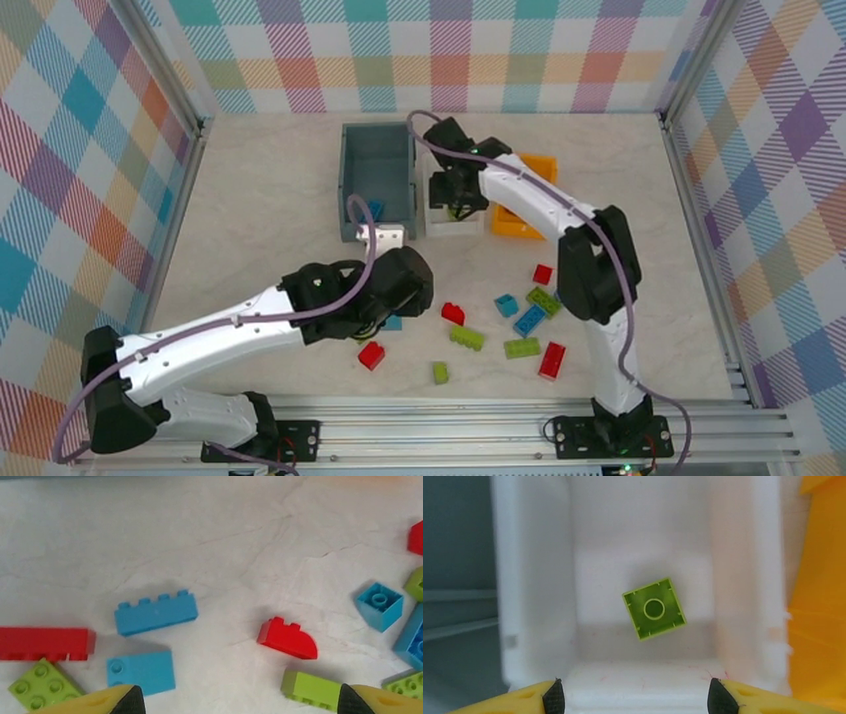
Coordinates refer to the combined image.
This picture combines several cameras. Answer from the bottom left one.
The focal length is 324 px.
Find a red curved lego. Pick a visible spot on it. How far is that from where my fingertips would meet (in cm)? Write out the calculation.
Where the fingertips would meet: pixel (241, 702), depth: about 9.3 cm
Red curved lego: pixel (287, 637), depth: about 27.3 cm
Forward = object depth - fingertip depth = 27.3 - 9.3 = 18.0 cm
Right of the fingertips: about 4.0 cm
Down from the fingertips: about 1.4 cm
Total distance = sqrt(forward^2 + right^2 + down^2) = sqrt(18.0^2 + 4.0^2 + 1.4^2) = 18.5 cm
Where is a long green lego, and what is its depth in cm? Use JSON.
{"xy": [311, 688], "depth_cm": 26.6}
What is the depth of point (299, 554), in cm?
32.8
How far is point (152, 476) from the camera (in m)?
0.31
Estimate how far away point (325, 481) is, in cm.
35.6
